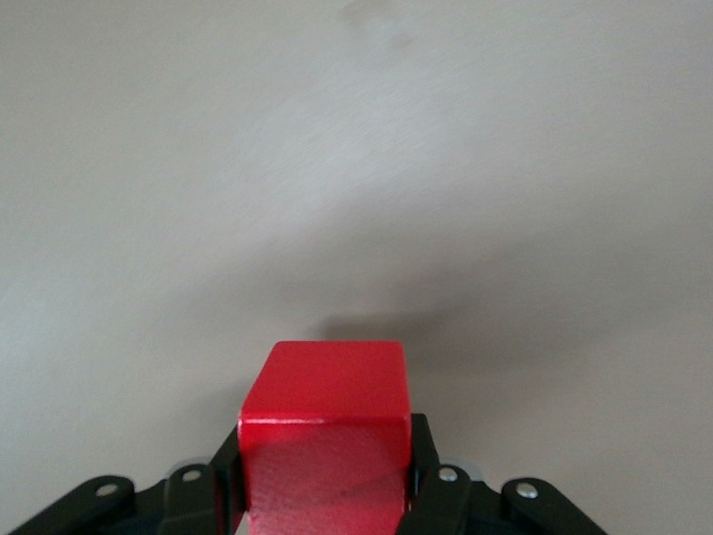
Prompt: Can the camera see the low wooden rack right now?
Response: no

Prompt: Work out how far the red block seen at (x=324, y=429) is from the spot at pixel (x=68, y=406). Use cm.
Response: ~17.1 centimetres

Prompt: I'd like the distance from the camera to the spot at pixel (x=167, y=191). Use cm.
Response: ~19.7 centimetres

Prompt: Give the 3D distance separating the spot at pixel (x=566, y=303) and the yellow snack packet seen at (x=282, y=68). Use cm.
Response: not found

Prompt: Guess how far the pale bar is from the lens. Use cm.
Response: not in view

